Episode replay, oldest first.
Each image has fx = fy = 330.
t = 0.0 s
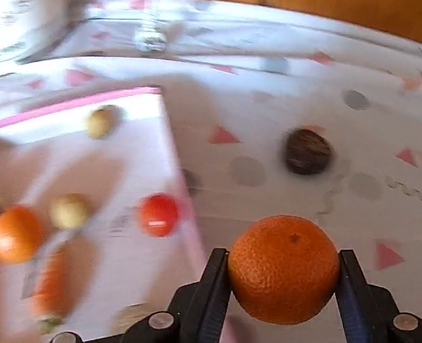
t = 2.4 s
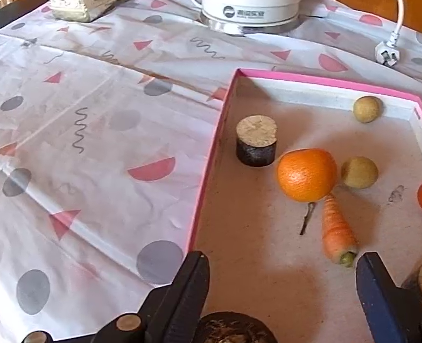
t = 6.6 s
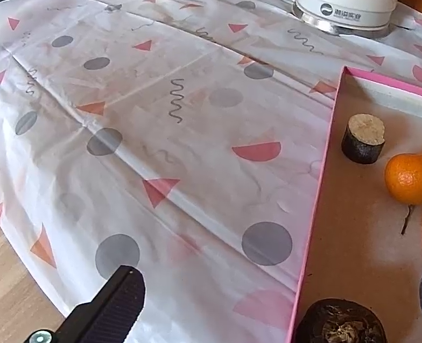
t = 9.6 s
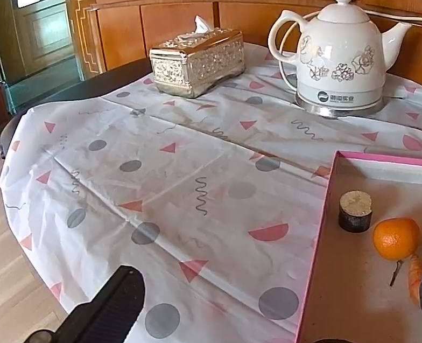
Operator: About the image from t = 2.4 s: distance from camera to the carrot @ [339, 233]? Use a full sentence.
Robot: The carrot @ [339, 233] appears at a camera distance of 185 mm.
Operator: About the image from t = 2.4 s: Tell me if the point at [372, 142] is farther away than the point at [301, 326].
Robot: Yep.
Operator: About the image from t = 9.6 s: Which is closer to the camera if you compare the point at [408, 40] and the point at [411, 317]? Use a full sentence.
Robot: Of the point at [408, 40] and the point at [411, 317], nearest the camera position is the point at [411, 317].
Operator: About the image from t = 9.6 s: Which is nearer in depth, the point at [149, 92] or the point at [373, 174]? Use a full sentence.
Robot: Checking the point at [149, 92] against the point at [373, 174], the one with less depth is the point at [373, 174].
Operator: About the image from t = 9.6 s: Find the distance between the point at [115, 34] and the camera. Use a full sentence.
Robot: The point at [115, 34] appears at a camera distance of 1229 mm.
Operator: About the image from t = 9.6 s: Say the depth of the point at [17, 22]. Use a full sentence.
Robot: In camera coordinates, the point at [17, 22] has a depth of 3296 mm.
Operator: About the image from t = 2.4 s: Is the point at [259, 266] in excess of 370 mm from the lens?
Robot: Nope.
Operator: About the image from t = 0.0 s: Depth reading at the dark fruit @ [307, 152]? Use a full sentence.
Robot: Seen from the camera, the dark fruit @ [307, 152] lies at a depth of 255 mm.
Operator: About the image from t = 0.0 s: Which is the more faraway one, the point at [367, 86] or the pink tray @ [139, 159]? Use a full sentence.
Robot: Checking the point at [367, 86] against the pink tray @ [139, 159], the farther from the camera turns out to be the point at [367, 86].
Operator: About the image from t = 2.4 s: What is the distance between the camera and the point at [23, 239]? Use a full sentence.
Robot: The estimated depth of the point at [23, 239] from the camera is 214 mm.
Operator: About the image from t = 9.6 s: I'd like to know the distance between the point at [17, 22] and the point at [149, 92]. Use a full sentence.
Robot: The direct distance between the point at [17, 22] and the point at [149, 92] works out to 3880 mm.
